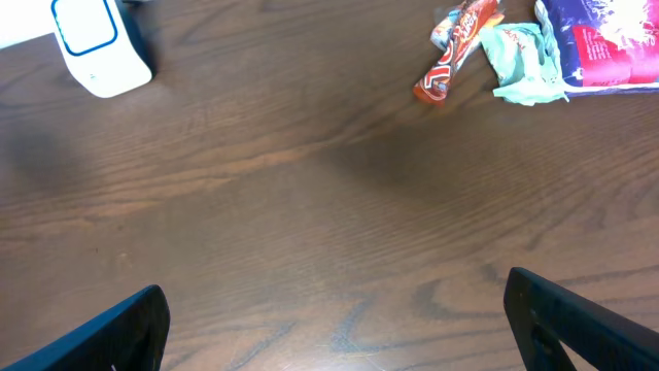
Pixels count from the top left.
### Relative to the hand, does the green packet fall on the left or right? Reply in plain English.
To line up with the green packet, the gripper must shift right.

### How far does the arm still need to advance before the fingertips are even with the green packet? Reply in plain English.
The forward offset of the green packet from the gripper's fingertips along the gripper's pointing direction is 0.315 m.

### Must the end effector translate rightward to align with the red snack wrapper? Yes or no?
Yes

